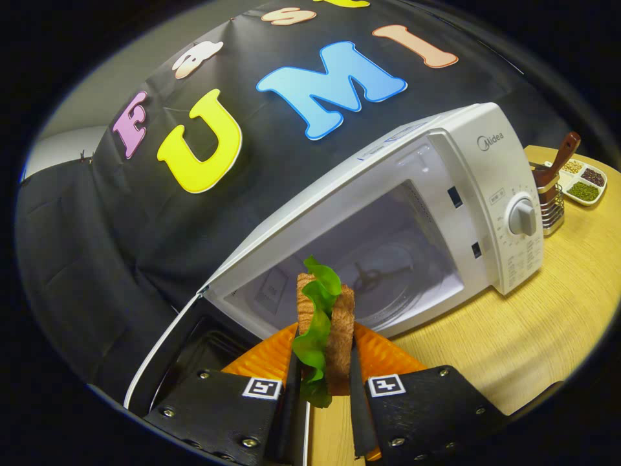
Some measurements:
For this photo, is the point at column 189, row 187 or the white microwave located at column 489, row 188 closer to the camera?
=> the white microwave located at column 489, row 188
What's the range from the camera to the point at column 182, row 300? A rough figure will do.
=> approx. 72 cm
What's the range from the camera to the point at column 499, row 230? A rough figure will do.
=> approx. 13 cm
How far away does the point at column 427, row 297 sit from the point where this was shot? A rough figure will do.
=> approx. 23 cm
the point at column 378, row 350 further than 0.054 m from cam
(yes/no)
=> yes
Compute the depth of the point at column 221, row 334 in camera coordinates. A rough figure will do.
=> approx. 21 cm
